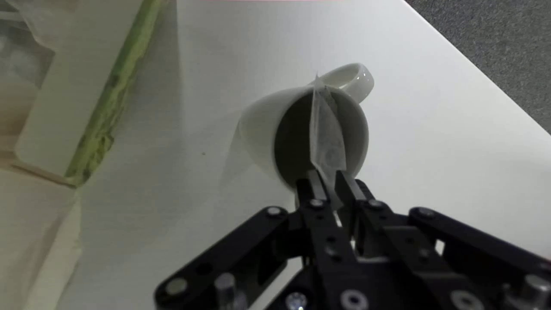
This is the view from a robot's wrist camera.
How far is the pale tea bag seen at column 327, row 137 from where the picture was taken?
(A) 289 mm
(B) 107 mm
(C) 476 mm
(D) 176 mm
(D)

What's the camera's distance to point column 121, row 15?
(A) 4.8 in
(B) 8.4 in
(A)

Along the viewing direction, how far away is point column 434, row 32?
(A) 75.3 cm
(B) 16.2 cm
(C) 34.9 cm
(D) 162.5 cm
(C)

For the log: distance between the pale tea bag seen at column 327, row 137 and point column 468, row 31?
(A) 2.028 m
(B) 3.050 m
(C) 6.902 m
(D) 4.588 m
(A)

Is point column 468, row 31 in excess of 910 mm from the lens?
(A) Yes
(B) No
(A)

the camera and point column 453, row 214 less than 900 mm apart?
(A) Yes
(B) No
(A)

